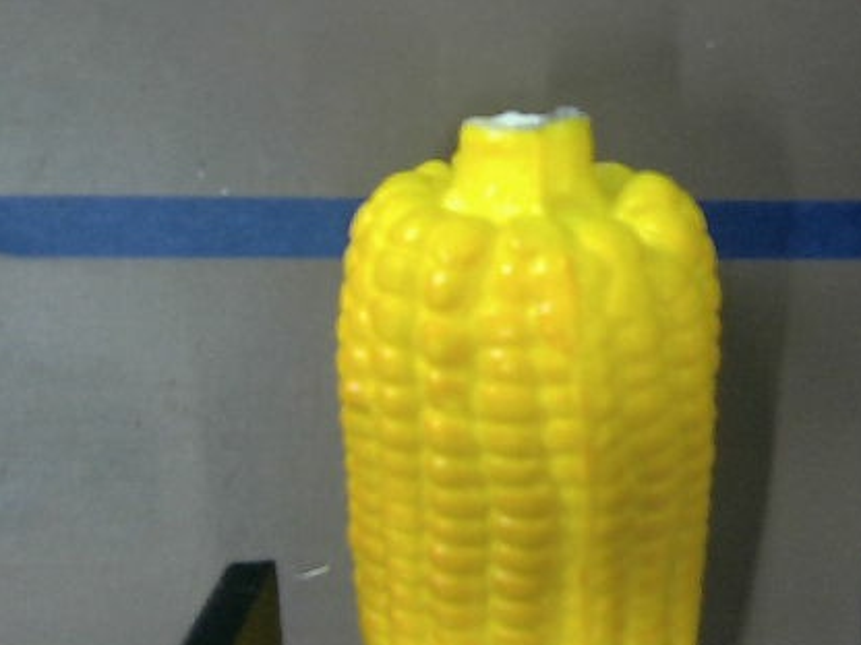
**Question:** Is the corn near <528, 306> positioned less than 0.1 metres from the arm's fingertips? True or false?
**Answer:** True.

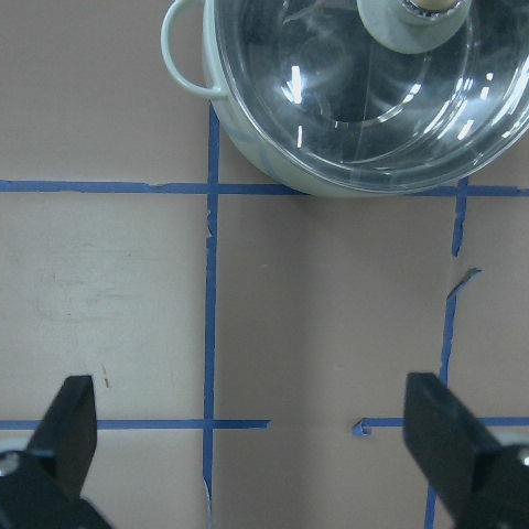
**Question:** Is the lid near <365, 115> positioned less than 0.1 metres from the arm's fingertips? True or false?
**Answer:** False.

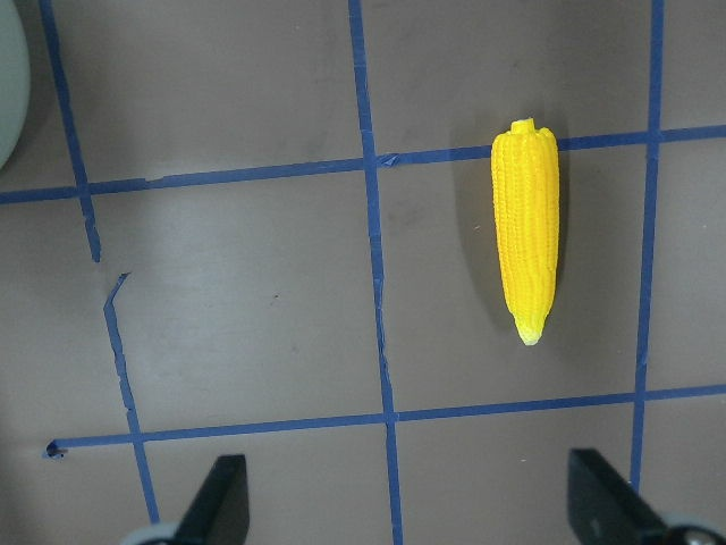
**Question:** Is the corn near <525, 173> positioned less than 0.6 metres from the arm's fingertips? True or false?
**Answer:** True.

